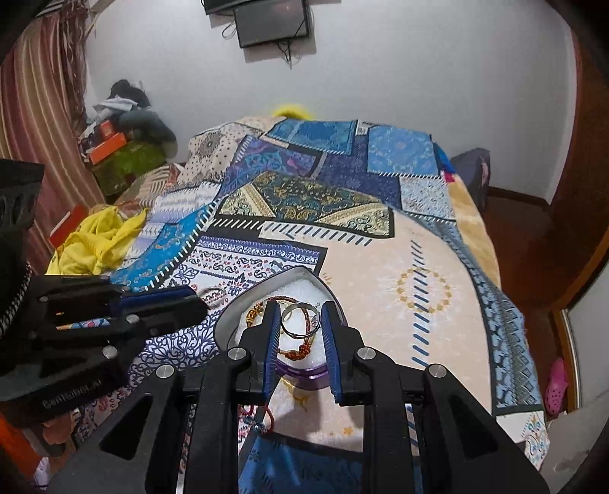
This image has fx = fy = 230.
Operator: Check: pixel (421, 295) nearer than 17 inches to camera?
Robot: yes
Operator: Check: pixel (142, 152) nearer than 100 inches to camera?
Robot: yes
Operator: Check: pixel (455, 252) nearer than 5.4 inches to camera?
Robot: no
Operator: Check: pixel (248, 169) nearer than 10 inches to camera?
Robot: no
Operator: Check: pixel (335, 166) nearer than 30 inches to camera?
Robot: yes
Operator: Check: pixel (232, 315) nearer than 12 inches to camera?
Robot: yes
